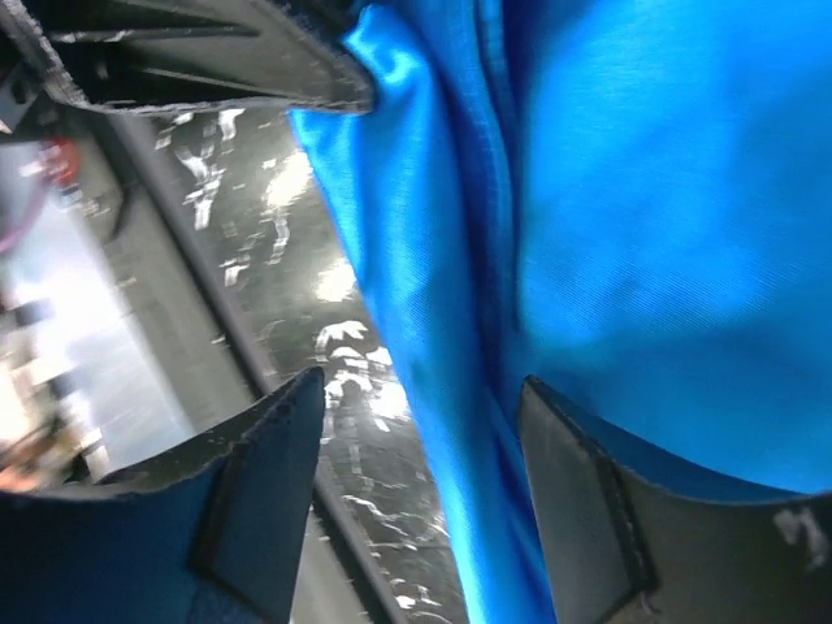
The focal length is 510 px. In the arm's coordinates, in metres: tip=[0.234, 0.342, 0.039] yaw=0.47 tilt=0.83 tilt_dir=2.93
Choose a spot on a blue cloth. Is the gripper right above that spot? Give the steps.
Blue cloth: at (579, 195)
Spot straight below the gripper: (425, 377)
Error right in the picture ~ 0.033 m
Error up in the picture ~ 0.054 m
Picture right, in the arm's axes = (cos(yaw), sin(yaw)) = (cos(0.47), sin(0.47)) = (0.892, 0.453)
Picture up, in the arm's axes = (-sin(yaw), cos(yaw)) = (-0.453, 0.892)
Move = error right * picture right + error up * picture up = 0.033 * (0.892, 0.453) + 0.054 * (-0.453, 0.892) = (0.005, 0.063) m
Goal = tip + move = (0.234, 0.342) + (0.005, 0.063) = (0.239, 0.405) m
Length of the move = sqrt(0.005**2 + 0.063**2) = 0.063 m
Lined up (within 0.02 m)? 0.063 >= 0.02, so no
